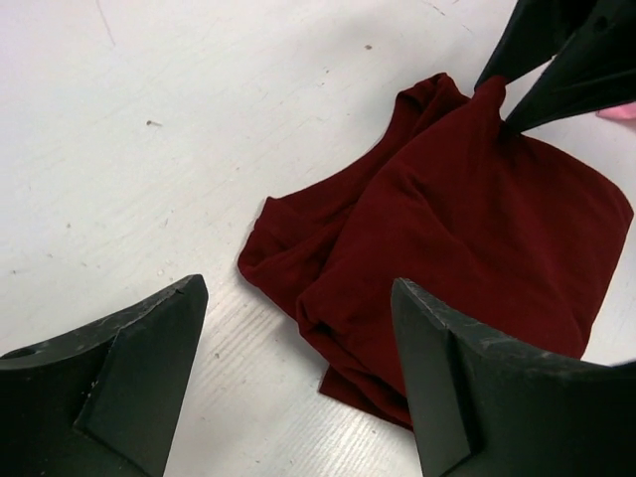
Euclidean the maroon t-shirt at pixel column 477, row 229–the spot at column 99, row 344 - 10.2 inches.
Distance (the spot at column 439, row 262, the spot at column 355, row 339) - 3.1 inches.
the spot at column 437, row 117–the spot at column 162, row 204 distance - 8.8 inches.
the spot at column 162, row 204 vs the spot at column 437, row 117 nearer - The spot at column 162, row 204.
